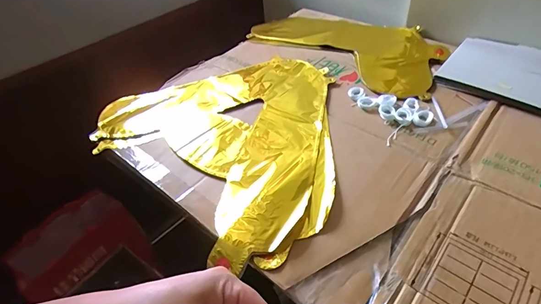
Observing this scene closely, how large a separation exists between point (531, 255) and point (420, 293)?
0.402 ft

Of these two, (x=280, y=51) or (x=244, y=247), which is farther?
(x=280, y=51)

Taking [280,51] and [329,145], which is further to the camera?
[280,51]

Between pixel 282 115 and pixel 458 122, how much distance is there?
0.846 ft

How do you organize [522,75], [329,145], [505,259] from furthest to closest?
[522,75]
[329,145]
[505,259]

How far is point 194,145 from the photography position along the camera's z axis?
0.503m

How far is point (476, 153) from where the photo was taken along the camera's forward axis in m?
0.446

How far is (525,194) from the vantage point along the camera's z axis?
1.285 ft

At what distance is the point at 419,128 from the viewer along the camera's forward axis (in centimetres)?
48.9

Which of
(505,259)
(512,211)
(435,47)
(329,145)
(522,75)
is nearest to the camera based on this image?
(505,259)

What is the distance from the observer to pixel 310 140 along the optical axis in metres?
0.481

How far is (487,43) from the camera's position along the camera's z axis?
63.5cm

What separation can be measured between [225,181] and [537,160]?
397 mm

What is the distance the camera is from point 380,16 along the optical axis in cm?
132.2

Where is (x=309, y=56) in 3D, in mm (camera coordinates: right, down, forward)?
(77, -189, 675)

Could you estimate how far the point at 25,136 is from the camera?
2.550ft

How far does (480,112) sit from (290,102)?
0.286m

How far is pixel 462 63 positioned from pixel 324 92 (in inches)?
9.88

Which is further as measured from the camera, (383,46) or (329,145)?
(383,46)

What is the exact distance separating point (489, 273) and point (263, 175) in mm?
261

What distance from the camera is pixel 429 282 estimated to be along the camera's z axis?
0.331m

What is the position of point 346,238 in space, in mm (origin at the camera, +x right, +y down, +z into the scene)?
(82, 93, 370)

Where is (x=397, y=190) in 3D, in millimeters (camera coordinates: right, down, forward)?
(153, 47, 411)
